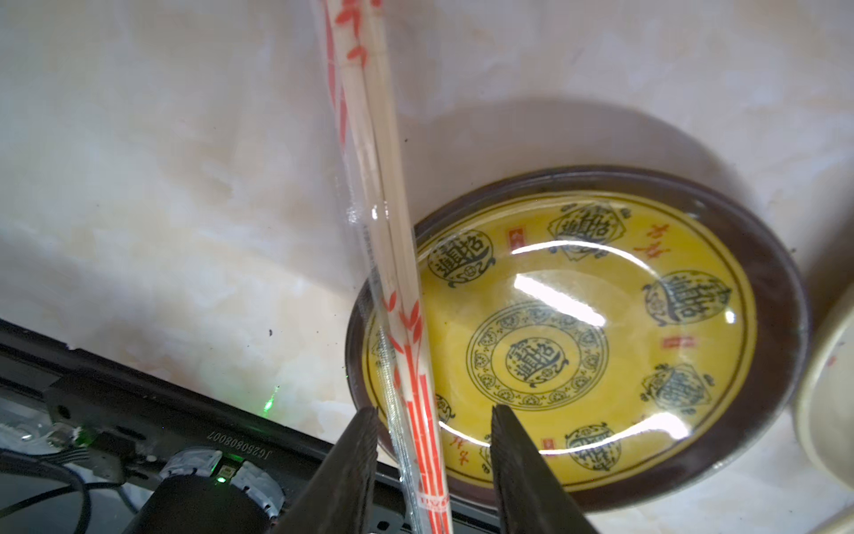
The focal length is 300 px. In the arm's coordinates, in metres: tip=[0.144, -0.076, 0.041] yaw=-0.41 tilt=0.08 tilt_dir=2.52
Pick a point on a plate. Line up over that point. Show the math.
Plate: at (615, 310)
Where the gripper would land: (432, 395)
Error right in the image ≈ 0.064 m
Error up in the image ≈ 0.023 m
Image right, in the arm's axes = (cos(yaw), sin(yaw)) = (cos(-0.41), sin(-0.41)) = (0.917, -0.399)
Image up, in the arm's axes = (-sin(yaw), cos(yaw)) = (0.399, 0.917)
Move = error right * image right + error up * image up = 0.064 * (0.917, -0.399) + 0.023 * (0.399, 0.917) = (0.068, -0.004) m
New position = tip + move = (0.144, -0.076) + (0.068, -0.004) = (0.212, -0.080) m
Distance to move = sqrt(0.068^2 + (-0.004)^2) = 0.068 m
Lined up to begin with (within 0.02 m)? 0.068 >= 0.02, so no
